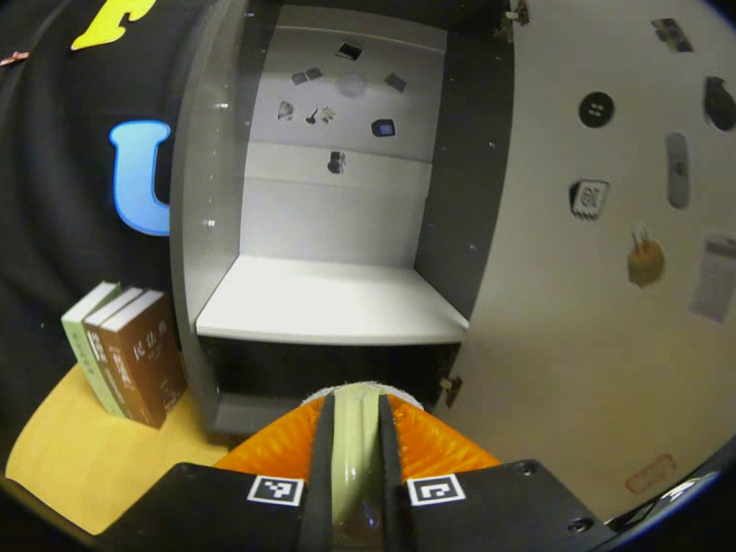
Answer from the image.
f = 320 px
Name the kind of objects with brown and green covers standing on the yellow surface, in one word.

Books

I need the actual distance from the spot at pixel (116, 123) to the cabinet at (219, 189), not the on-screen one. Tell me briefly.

Somewhere around 19.9 inches.

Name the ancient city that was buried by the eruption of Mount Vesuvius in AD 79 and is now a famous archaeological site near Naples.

Pompeii

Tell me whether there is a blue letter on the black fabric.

Yes, a blue letter is on the black fabric at the left.

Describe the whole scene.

A gripper with orange parts and black-and-white square markers holds a pale green item in front of an open grey cabinet with a white shelf. The cabinet's door and back panel are dotted with stickers. To the left, a few items stand on a yellow surface in front of a black cloth with colourful letters.

